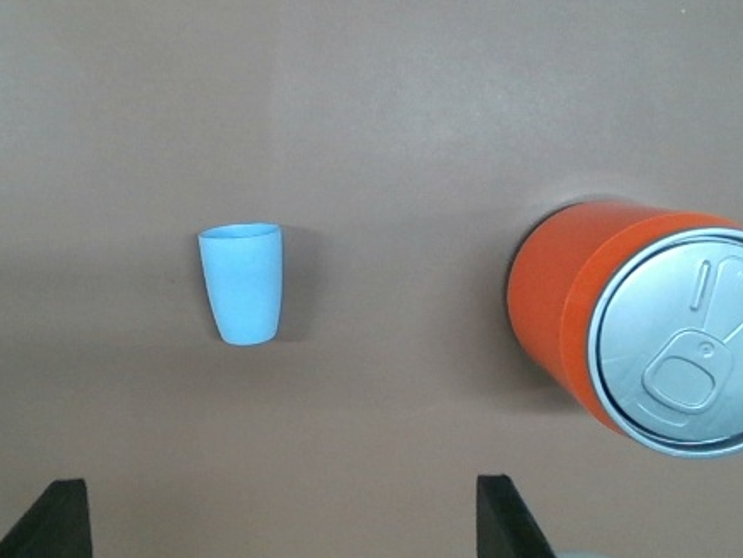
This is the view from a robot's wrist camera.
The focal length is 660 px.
Input: Would moving right or moving left take the gripper toward the can at pixel (675, 320)?
Output: right
Input: Which way — right or left — should the gripper move to line up with the light-blue cup at pixel (242, 254)?
Output: left
Input: Would the fingertips end up short of the light-blue cup at pixel (242, 254) if the gripper moved forward exactly 32 inches? (yes/no)
Output: no
